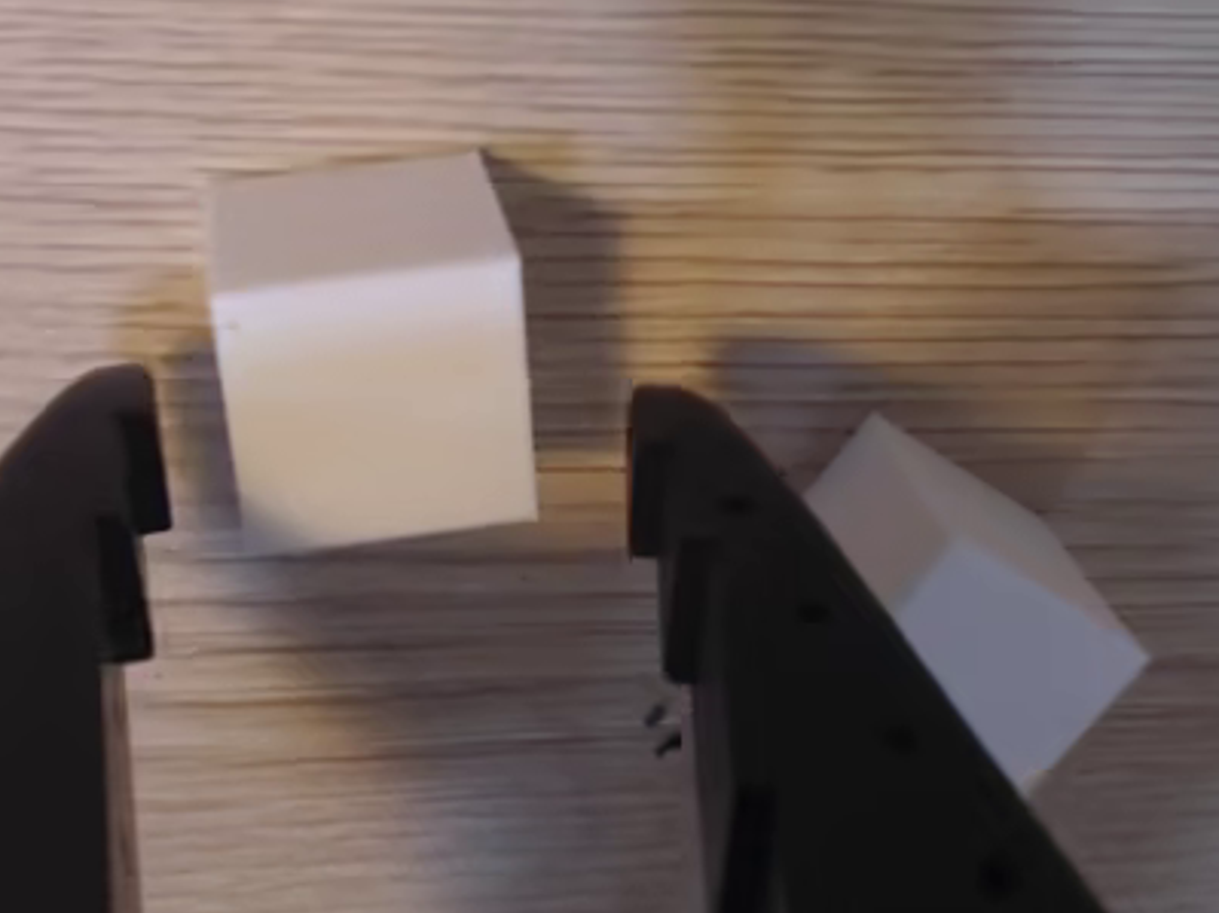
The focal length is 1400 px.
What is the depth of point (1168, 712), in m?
0.165
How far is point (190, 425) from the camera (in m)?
0.140
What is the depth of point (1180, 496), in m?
0.153
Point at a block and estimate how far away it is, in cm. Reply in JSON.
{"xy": [368, 297], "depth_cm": 11.2}
